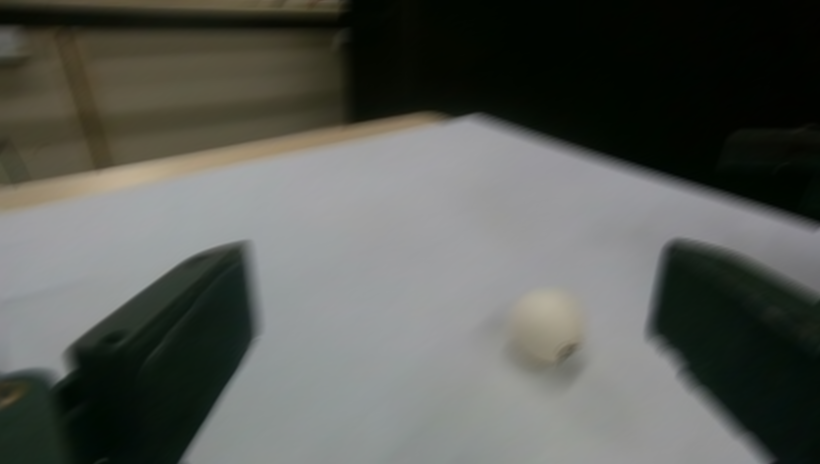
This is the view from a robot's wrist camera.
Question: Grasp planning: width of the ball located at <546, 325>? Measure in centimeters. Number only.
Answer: 3.8

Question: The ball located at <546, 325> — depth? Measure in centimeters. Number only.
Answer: 21.0

